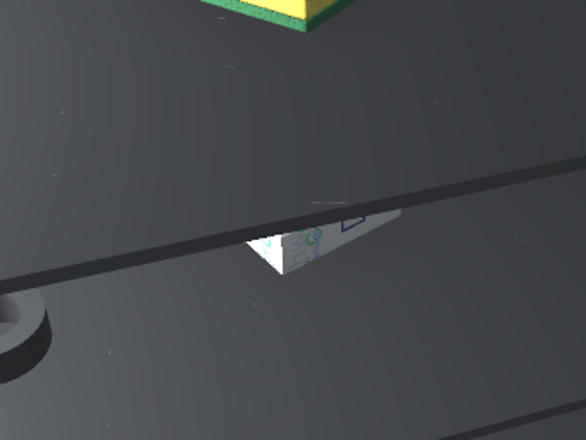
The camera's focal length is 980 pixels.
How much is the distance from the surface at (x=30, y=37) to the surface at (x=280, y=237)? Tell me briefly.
Around 160 mm.
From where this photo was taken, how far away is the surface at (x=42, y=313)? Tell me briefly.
Depth: 487 mm.
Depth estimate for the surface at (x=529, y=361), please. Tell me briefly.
474 mm.
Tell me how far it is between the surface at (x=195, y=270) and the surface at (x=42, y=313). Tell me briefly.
roughly 88 mm
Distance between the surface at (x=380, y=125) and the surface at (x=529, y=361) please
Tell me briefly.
Looks like 157 mm.
